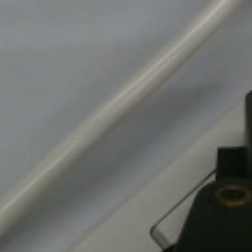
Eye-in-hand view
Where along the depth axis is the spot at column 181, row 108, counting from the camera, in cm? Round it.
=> Around 14 cm
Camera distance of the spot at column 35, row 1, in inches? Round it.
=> Around 6 in
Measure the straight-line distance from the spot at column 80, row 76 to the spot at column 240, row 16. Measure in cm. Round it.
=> Around 5 cm
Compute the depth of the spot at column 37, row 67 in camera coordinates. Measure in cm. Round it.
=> Around 15 cm
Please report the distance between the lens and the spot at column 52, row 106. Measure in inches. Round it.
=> Around 6 in
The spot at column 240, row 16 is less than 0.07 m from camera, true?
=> No
